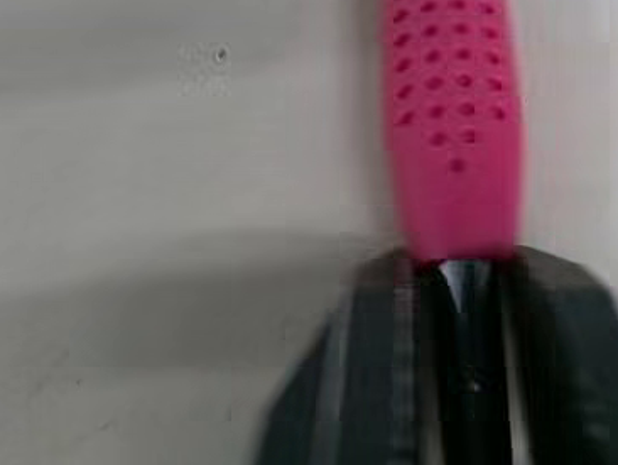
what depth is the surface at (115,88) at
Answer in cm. Its depth is about 11.3 cm.
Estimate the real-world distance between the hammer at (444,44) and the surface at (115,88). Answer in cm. Somewhere around 5.4 cm.
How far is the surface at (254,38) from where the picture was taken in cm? Roughly 11.2 cm.
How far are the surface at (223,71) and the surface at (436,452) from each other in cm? They're about 6.9 cm apart.
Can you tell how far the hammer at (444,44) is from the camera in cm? Roughly 9.5 cm.
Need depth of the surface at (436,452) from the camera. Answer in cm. The camera is 7.9 cm from the surface at (436,452).
